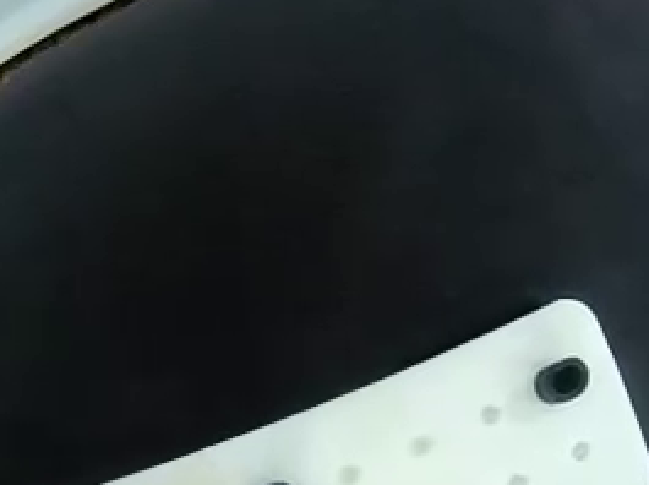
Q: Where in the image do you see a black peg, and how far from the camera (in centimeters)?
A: (x=557, y=378), 11.9 cm
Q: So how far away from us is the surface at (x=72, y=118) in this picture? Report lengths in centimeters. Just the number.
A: 18.3
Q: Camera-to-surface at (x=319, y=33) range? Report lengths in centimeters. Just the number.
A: 18.3
